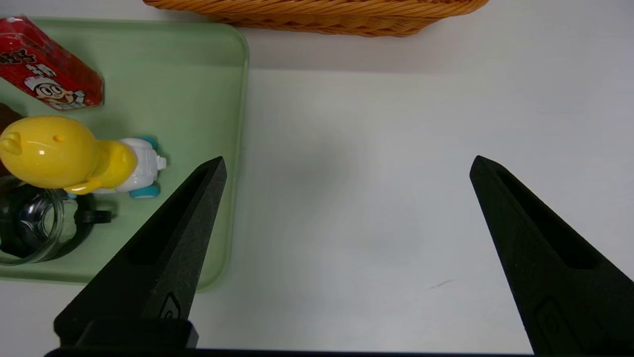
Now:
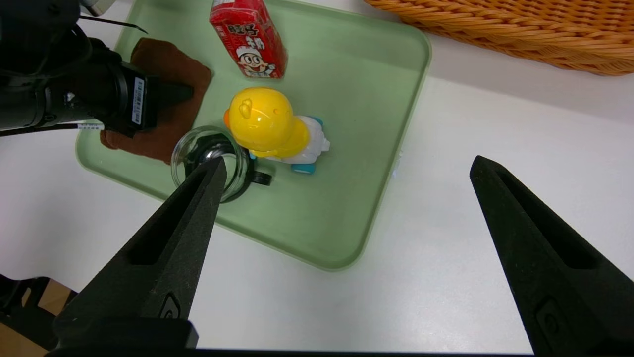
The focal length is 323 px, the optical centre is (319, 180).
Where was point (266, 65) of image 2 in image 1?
[72, 93]
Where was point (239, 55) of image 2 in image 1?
[33, 88]
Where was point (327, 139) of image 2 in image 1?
[161, 156]
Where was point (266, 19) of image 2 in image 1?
[43, 41]
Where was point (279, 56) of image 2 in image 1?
[84, 80]
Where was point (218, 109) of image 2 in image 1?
hidden
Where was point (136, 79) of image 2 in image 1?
out of view
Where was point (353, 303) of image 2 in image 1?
[235, 317]
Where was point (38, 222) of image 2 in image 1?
out of view
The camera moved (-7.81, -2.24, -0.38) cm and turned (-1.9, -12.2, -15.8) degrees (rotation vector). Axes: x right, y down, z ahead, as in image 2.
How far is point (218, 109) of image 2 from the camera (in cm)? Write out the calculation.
Match in image 1: hidden, so can't triangulate
Depth by eye ≈ 38.0 cm
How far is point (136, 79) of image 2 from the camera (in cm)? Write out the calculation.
Match in image 1: out of view, so can't triangulate
Depth by eye ≈ 28.0 cm
